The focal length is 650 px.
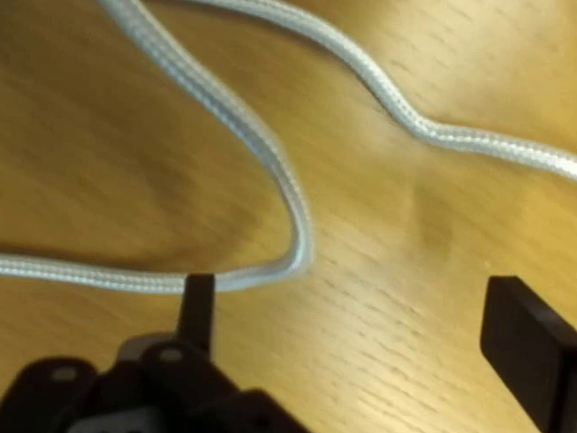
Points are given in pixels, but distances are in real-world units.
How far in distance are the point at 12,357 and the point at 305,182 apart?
112mm

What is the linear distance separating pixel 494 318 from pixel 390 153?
5.6 centimetres

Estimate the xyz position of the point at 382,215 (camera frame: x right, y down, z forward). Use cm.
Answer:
(2.8, 0.0, 19.8)

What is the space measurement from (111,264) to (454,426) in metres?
0.126

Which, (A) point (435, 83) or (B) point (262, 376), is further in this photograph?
(B) point (262, 376)

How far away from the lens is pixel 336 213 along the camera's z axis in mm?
197

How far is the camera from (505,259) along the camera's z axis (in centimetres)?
20.4

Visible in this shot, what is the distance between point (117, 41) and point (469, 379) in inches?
6.02

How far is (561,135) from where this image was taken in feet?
0.632

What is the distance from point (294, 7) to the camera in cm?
17.7

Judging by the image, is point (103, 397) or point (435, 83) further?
point (435, 83)

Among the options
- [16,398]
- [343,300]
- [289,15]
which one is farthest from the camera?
[343,300]

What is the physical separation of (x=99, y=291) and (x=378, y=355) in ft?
0.303

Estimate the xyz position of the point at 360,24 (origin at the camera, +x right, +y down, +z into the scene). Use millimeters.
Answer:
(19, -53, 180)

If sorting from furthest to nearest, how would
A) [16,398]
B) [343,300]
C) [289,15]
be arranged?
[343,300] → [289,15] → [16,398]

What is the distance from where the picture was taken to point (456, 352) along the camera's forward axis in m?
0.214

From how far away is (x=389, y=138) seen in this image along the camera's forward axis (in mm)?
191

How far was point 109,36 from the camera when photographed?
17.7cm

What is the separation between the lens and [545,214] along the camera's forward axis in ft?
0.656

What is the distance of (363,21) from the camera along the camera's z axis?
18.0 cm

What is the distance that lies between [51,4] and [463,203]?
0.430 ft

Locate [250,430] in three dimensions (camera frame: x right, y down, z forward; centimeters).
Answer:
(-0.5, 3.0, 9.1)
